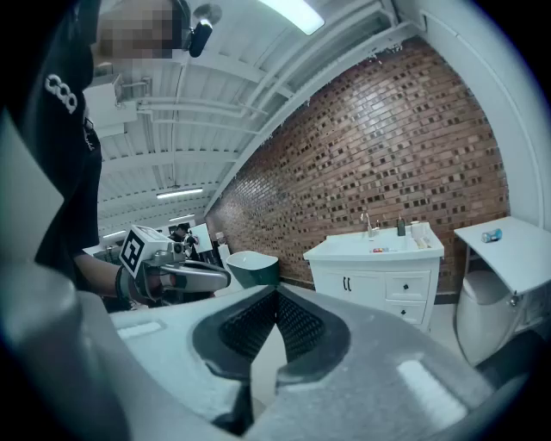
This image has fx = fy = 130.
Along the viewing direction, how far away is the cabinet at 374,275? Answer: Close to 73.2 cm.
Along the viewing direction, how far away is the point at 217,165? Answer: Close to 305.7 cm.
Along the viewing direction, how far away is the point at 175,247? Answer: Close to 20.7 cm.
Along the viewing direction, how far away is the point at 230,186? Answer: Close to 324.5 cm.
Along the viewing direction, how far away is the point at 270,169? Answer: Close to 198.4 cm.
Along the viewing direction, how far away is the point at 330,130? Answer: Close to 117.0 cm.
